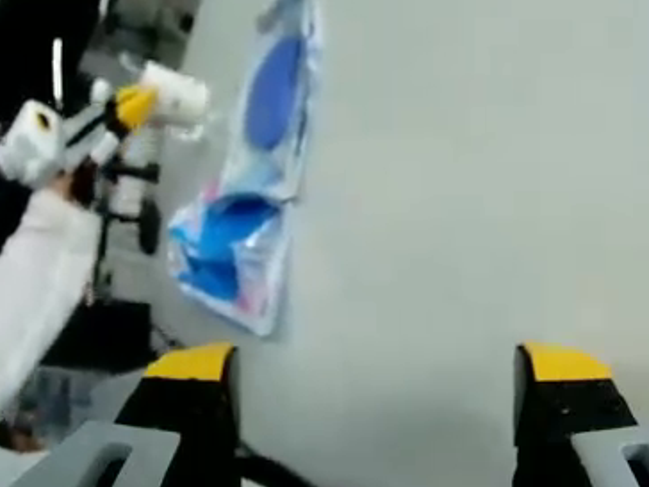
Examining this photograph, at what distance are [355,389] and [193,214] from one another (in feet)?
0.728

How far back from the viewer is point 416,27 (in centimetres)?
19.0

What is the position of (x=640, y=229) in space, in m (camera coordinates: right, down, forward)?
(0.106, 0.000, 0.096)

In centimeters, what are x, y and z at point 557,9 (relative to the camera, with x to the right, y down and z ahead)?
(10.1, -9.9, 11.9)

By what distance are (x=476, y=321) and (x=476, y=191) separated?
0.057 m

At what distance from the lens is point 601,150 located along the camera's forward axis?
10.8 centimetres

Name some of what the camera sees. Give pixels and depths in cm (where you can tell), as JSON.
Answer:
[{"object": "packets", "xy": [259, 145], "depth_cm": 31.4}, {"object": "white sleeve", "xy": [9, 314]}]

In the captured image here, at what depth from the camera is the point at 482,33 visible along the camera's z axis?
0.153 metres

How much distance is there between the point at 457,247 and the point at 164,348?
0.596 metres

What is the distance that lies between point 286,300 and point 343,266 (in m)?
0.070

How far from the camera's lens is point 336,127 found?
245 millimetres

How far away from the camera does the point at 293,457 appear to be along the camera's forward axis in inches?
10.18

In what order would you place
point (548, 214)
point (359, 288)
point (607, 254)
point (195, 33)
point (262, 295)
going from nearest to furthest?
point (607, 254)
point (548, 214)
point (359, 288)
point (262, 295)
point (195, 33)

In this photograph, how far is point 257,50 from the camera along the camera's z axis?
35.5 cm

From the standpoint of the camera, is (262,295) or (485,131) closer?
(485,131)

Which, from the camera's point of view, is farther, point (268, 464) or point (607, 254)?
point (268, 464)

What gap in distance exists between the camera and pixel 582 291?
0.372 ft

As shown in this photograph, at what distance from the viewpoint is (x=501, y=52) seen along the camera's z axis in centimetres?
14.4
